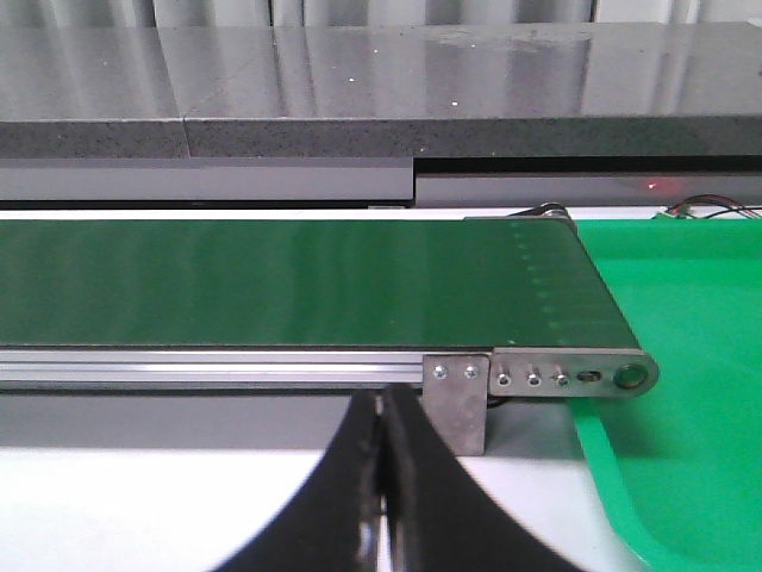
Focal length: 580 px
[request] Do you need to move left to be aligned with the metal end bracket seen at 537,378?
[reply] no
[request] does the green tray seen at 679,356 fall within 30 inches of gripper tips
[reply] yes
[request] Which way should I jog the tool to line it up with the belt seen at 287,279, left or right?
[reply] Left!
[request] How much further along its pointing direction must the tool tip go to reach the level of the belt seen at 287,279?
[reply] 0.228 meters.
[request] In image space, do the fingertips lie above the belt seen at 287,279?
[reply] No.
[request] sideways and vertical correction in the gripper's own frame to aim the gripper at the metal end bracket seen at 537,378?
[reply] The gripper should go 0.075 meters to the right and 0.079 meters down.
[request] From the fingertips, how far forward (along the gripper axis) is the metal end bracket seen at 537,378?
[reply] Estimated 0.155 meters.
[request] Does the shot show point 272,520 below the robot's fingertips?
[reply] Yes.
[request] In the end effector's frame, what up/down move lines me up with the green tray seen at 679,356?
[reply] In the end effector's frame, the vertical correction needed to align with the green tray seen at 679,356 is 0.117 meters down.
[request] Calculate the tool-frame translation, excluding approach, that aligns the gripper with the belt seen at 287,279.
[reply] To center the belt seen at 287,279 on the tool axis, the gripper moves 0.058 meters to the left and 0.056 meters down.
